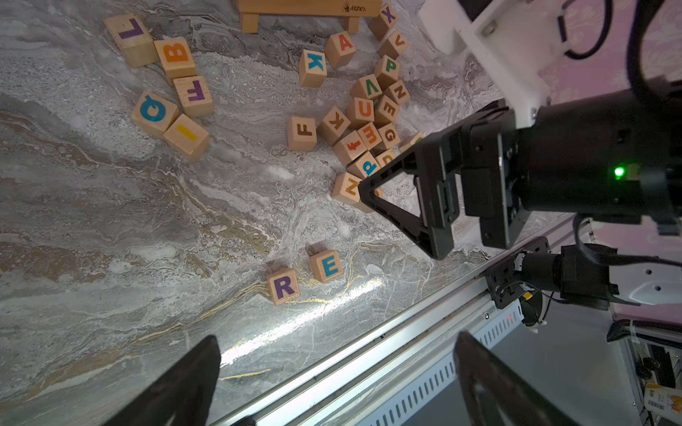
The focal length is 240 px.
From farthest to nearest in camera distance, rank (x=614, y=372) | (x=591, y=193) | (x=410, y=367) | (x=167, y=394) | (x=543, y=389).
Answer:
1. (x=614, y=372)
2. (x=543, y=389)
3. (x=410, y=367)
4. (x=591, y=193)
5. (x=167, y=394)

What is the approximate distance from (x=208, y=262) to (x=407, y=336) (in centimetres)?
29.1

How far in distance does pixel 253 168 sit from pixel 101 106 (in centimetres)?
15.3

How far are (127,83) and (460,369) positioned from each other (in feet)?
1.187

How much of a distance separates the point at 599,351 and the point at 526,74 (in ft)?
2.471

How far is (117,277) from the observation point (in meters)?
0.231

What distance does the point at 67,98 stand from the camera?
23.0 cm

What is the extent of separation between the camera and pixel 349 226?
1.107 feet

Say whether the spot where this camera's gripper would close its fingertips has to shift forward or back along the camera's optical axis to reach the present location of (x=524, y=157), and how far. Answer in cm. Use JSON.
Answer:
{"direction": "forward", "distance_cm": 4.4}

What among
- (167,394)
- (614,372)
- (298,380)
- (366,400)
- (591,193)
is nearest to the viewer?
(167,394)

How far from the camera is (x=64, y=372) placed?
21.0 centimetres

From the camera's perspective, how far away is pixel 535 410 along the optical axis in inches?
2.34

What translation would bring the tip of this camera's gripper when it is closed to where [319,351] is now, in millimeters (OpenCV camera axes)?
(-23, 118, 207)

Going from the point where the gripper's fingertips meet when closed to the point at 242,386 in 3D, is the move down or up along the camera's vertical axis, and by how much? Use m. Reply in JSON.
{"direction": "down", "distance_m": 0.133}

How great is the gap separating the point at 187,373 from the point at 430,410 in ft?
1.346

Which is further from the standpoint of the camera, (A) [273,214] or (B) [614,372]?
(B) [614,372]

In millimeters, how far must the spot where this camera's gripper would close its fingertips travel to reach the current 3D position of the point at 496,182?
114

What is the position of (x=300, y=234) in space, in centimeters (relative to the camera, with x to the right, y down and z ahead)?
(-4.8, 3.0, 30.8)

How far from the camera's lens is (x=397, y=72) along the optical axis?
0.364 m

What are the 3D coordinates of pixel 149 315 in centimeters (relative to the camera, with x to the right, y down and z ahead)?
(-18.8, 9.9, 23.8)

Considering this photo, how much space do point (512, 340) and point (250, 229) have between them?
1.635ft

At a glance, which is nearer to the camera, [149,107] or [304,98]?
[149,107]

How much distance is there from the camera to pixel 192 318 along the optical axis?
0.252 meters

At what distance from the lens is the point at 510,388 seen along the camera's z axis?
66 mm

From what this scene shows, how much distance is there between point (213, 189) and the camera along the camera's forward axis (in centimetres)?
27.3

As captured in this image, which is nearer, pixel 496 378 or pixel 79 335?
pixel 496 378

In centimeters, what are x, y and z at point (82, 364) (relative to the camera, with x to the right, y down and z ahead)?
(-23.1, 13.1, 21.5)
